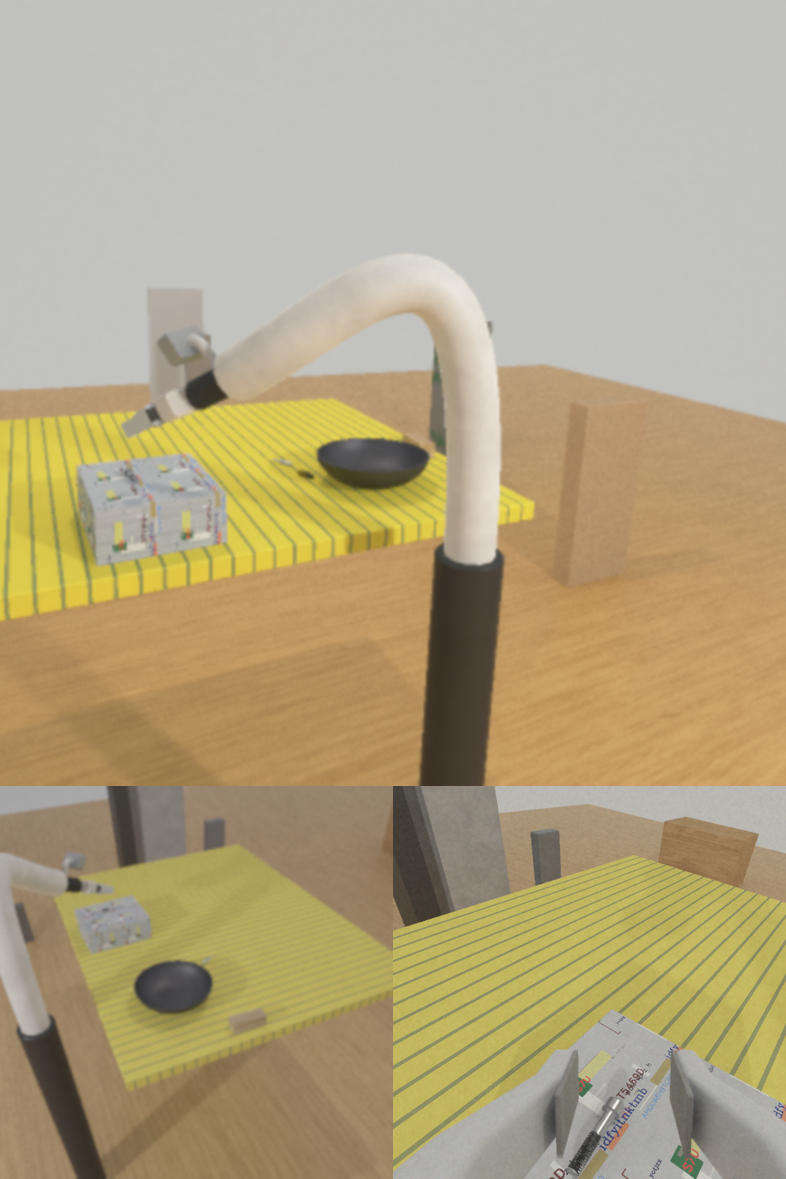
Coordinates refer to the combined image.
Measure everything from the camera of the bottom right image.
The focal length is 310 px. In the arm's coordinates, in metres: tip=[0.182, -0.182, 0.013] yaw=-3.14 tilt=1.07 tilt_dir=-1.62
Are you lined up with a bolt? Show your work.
Bolt: at (596, 1135)
Spot straight below the gripper: (612, 1154)
Error right in the image ≈ -0.010 m
Error up in the image ≈ 0.007 m
Image right, in the arm's axes = (cos(yaw), sin(yaw)) = (cos(-3.14), sin(-3.14)) = (-1.000, -0.002)
Image up, in the arm's axes = (-sin(yaw), cos(yaw)) = (0.002, -1.000)
Move = error right × image right + error up × image up = -0.010 × (-1.000, -0.002) + 0.007 × (0.002, -1.000) = (0.010, -0.007) m
New position = tip + move = (0.182, -0.182) + (0.010, -0.007) = (0.192, -0.189) m
Length of the move = √(0.010² + (-0.007)²) = 0.012 m
Lined up (within 0.02 m)? 0.012 < 0.02, so yes
